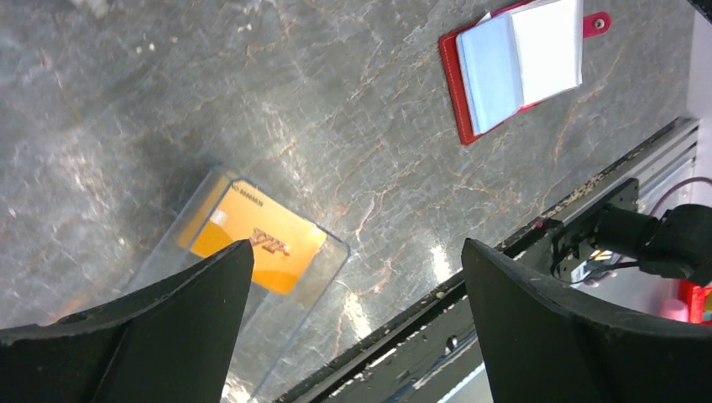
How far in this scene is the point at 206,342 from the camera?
0.104 m

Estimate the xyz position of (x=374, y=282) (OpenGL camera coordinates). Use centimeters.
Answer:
(1.2, -7.5, -34.7)

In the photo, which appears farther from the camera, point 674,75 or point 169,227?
point 674,75

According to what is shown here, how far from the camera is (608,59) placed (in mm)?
450

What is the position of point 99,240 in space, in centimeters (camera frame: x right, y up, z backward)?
(-16.5, -2.3, -22.6)

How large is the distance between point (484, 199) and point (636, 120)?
0.311 m

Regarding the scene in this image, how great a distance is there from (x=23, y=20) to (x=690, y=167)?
900 mm

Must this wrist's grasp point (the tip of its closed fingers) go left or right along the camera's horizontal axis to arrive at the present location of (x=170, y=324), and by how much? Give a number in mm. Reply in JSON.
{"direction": "left", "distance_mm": 43}

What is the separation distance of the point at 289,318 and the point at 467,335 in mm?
238

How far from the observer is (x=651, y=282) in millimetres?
682

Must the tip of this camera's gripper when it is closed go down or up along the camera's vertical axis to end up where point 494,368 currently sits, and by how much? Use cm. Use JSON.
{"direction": "down", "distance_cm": 3.5}

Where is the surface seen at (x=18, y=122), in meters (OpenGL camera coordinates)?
(-0.185, 0.044, -0.195)

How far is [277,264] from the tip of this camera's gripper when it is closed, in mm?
125

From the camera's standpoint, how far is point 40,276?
21.5cm

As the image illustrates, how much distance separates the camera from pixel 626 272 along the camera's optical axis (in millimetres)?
617

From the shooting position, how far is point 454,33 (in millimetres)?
319

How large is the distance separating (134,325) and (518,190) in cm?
42.0

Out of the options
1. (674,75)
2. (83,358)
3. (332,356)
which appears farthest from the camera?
(674,75)

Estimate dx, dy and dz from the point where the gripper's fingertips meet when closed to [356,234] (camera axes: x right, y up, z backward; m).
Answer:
(-0.003, -0.010, -0.174)

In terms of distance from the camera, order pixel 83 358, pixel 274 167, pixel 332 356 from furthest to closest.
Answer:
1. pixel 332 356
2. pixel 274 167
3. pixel 83 358

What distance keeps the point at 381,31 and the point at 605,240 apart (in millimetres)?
427

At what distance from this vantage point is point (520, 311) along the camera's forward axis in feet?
0.318

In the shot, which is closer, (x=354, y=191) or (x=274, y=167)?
(x=274, y=167)

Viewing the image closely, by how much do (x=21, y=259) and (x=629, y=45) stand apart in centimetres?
64.6

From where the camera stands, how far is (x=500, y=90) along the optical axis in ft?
1.156

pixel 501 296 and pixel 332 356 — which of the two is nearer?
pixel 501 296

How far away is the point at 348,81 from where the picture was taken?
0.933 feet
